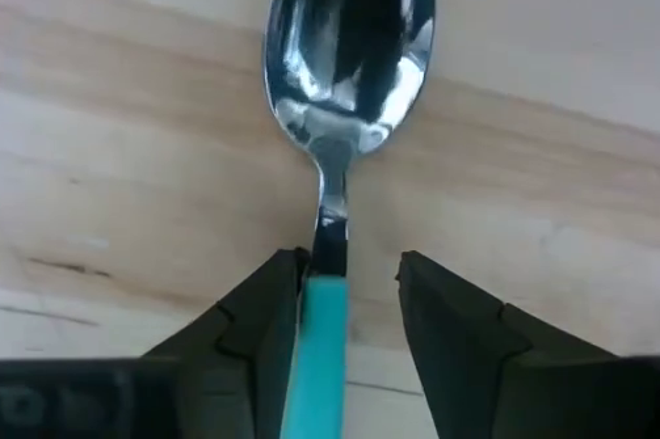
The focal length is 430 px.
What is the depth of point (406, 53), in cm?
8.9
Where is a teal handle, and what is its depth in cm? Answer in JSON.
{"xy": [316, 374], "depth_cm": 9.5}
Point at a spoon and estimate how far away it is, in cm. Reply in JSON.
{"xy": [352, 15], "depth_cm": 8.7}
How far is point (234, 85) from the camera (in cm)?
10.0
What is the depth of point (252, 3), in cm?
9.8
